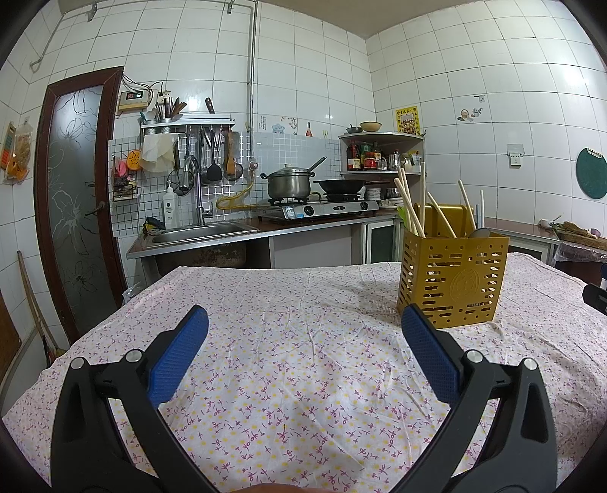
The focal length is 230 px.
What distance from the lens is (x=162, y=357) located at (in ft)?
0.207

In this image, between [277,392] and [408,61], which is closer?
[277,392]

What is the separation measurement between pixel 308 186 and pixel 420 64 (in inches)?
65.77

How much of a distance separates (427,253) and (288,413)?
0.744ft

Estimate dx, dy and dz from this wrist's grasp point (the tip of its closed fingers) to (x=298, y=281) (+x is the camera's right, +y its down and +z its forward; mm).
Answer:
(-9, 43, 330)

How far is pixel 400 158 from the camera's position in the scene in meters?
1.734

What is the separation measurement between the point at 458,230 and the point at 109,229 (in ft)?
5.179

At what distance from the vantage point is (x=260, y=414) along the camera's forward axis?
16.0 centimetres

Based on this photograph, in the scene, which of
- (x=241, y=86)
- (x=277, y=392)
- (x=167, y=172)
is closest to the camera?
(x=277, y=392)

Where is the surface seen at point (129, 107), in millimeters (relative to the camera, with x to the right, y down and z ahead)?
(-1034, -800, 925)

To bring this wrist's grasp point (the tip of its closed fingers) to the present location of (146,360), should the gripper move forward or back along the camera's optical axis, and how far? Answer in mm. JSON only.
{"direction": "back", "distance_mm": 72}

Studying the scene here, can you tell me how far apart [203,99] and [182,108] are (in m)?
0.192

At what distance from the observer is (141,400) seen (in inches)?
1.63

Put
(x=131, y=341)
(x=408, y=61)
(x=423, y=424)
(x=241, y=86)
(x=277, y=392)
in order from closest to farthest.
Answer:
(x=423, y=424) → (x=277, y=392) → (x=131, y=341) → (x=241, y=86) → (x=408, y=61)

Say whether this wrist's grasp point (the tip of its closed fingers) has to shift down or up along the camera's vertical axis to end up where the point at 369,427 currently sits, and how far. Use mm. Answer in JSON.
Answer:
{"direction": "down", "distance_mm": 118}

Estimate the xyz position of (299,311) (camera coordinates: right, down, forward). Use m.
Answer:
(-0.005, 0.104, 0.340)

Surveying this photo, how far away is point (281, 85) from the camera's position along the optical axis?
1.487m

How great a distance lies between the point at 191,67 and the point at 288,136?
0.893m

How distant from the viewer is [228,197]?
139.8 centimetres

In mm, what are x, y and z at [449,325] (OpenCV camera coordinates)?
(204, 117, 265)

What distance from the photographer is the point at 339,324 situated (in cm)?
30.5

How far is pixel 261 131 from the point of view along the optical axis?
4.846ft

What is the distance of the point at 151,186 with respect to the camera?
1.156m

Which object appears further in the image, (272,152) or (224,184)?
(272,152)

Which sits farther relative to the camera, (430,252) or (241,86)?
(241,86)

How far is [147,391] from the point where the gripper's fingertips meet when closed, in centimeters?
9.5

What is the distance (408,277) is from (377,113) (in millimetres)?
2301
